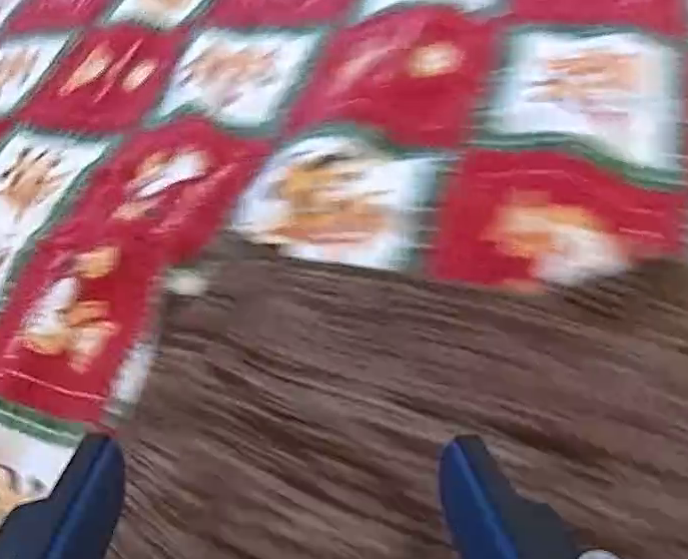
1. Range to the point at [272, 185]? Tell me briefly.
19.9 cm from the camera.
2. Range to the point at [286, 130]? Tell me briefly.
21.5 cm from the camera.
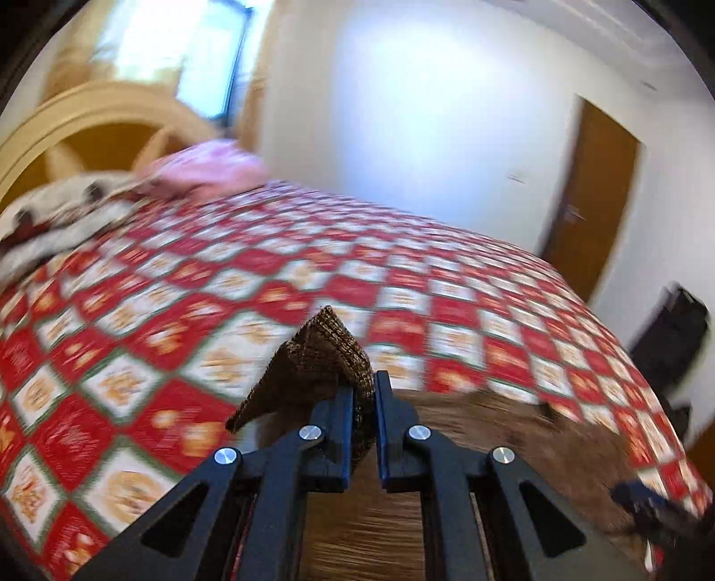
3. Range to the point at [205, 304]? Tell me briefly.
28.8 cm from the camera.
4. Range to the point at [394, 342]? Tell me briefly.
30.4 cm from the camera.
